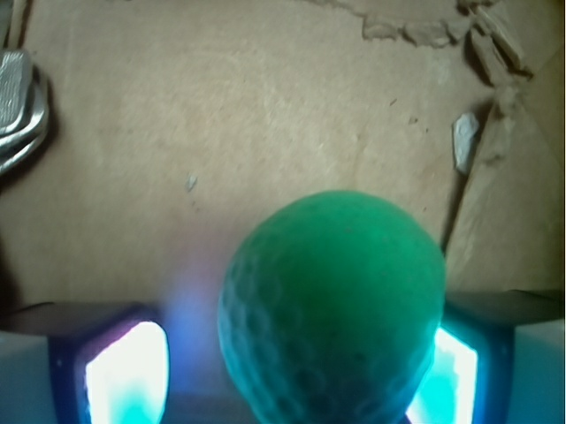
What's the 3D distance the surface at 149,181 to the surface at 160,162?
0.5 cm

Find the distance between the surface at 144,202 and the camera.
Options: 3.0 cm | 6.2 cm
6.2 cm

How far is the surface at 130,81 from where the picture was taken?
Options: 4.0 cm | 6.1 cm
6.1 cm

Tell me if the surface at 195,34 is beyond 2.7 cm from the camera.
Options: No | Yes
Yes

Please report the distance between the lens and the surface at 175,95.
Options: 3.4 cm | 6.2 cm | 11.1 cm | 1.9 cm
6.2 cm

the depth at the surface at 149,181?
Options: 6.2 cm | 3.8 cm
6.2 cm

